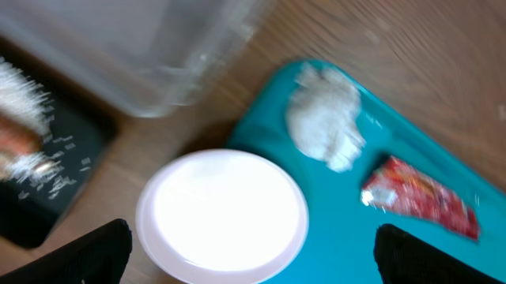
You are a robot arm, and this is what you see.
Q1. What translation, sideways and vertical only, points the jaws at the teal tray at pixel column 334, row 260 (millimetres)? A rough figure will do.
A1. I'd say 105 mm to the right and 209 mm down.

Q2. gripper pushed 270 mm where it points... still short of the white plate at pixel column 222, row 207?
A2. No

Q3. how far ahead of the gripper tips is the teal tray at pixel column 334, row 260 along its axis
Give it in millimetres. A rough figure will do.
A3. About 158 mm along the axis.

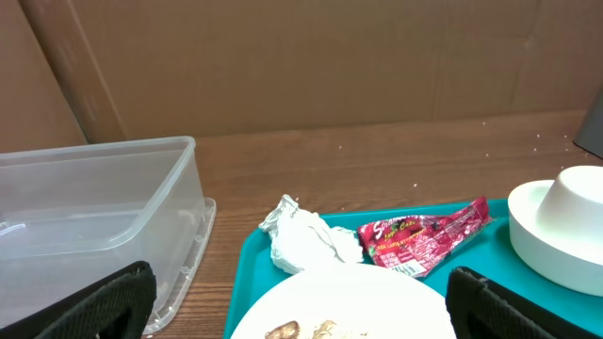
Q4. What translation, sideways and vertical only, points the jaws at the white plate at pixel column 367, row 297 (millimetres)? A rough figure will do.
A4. I'd say 55 mm to the right and 135 mm down.

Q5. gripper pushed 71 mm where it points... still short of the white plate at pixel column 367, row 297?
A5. Yes

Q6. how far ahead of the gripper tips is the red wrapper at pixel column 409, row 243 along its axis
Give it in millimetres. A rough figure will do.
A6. About 170 mm along the axis.

